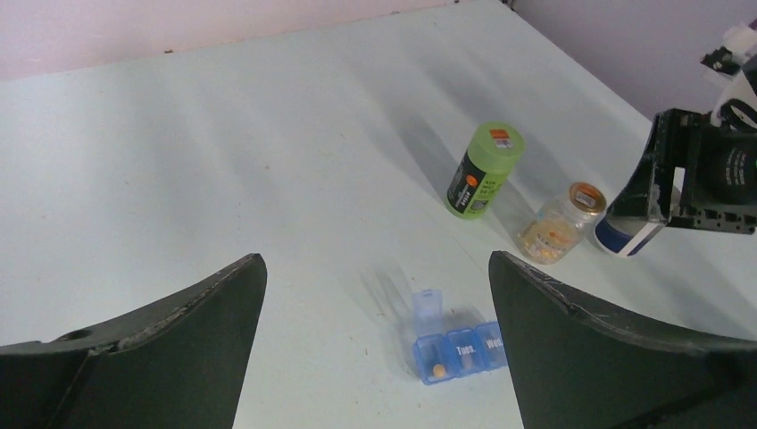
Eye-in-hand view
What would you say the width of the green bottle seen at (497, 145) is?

4.6 cm.

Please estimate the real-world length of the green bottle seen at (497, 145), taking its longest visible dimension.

11.3 cm.

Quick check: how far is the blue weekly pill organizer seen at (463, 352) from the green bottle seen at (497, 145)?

19.2 cm.

